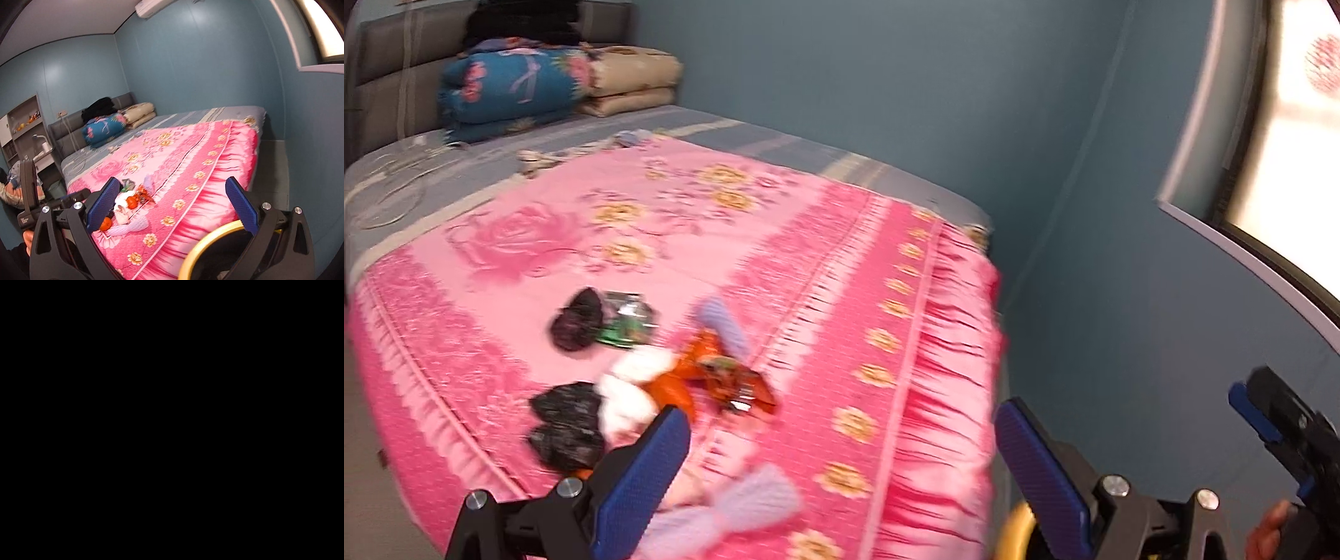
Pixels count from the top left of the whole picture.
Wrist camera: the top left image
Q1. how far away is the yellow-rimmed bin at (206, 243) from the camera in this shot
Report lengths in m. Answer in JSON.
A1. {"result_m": 0.223}

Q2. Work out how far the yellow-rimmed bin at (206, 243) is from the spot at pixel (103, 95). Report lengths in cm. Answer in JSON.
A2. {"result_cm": 269.4}

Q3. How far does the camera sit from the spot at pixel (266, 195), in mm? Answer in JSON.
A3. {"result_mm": 759}

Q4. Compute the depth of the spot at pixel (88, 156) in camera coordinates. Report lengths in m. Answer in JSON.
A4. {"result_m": 1.404}

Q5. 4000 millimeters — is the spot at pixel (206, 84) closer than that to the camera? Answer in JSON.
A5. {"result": true}

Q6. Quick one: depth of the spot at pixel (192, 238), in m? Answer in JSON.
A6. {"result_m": 0.298}

